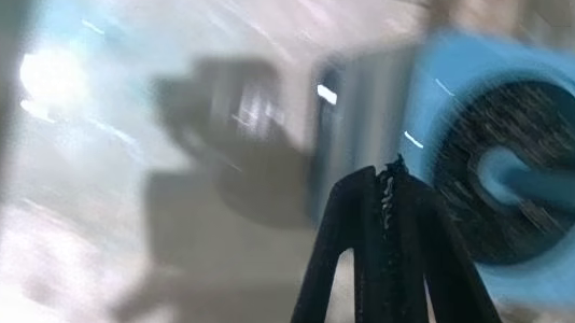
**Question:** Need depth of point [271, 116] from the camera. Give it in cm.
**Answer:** 42.5 centimetres.

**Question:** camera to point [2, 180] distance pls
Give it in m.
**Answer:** Its depth is about 0.389 metres.

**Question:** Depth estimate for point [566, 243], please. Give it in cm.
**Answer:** I'd say 27.1 centimetres.

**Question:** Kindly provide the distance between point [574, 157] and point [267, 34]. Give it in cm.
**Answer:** Around 21.2 centimetres, point to point.

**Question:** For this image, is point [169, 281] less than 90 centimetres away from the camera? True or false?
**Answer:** True.

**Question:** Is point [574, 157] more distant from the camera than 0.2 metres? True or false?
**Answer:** True.

